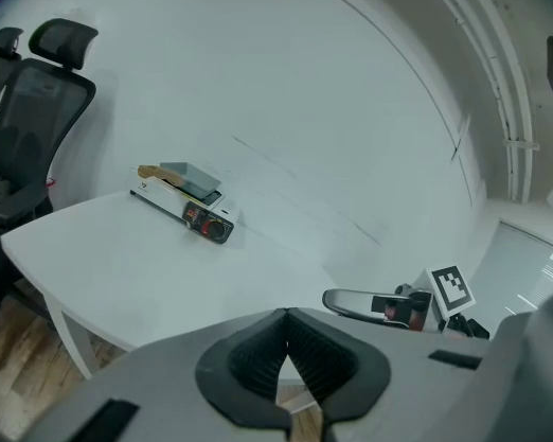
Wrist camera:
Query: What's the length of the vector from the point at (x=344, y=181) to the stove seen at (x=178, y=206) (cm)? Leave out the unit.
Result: 72.6
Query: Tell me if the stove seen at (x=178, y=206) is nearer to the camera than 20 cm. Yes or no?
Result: No.
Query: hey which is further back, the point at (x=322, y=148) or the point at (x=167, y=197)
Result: point at (x=322, y=148)
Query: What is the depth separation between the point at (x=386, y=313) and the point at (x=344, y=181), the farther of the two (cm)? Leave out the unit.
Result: 63.0
